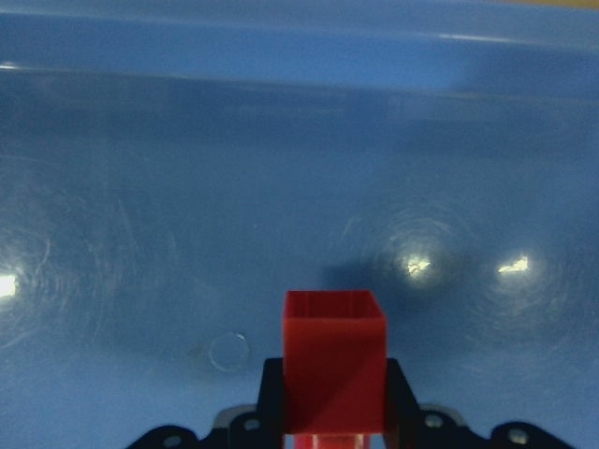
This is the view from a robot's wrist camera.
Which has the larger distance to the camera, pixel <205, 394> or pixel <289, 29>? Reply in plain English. Comparing pixel <205, 394> with pixel <289, 29>, the object at greater depth is pixel <205, 394>.
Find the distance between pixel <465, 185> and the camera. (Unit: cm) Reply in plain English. The camera sees pixel <465, 185> at a depth of 17.7 centimetres.
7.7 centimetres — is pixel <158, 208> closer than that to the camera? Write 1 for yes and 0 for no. 0
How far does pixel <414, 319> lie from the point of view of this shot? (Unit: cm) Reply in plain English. The camera is separated from pixel <414, 319> by 18.1 centimetres.
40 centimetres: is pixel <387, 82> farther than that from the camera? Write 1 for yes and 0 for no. 0
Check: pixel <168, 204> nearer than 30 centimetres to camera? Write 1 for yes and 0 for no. 1
